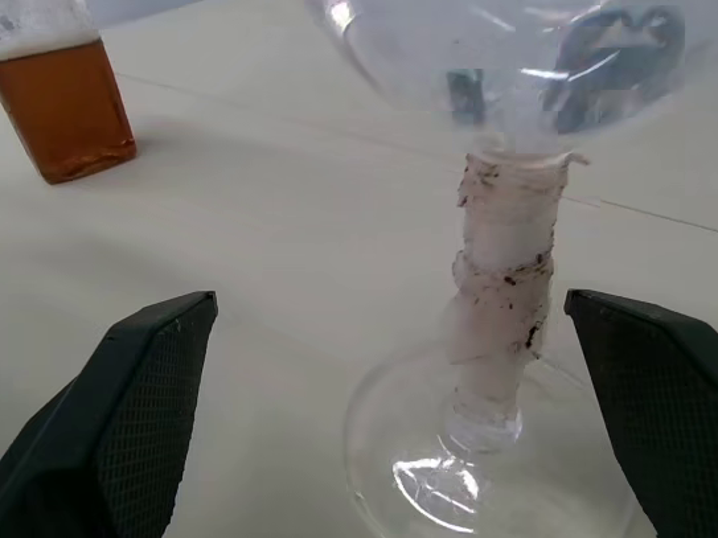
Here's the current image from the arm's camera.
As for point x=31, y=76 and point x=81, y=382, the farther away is point x=31, y=76.
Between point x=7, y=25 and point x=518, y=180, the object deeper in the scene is point x=7, y=25.
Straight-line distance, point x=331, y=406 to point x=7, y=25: 24 cm.
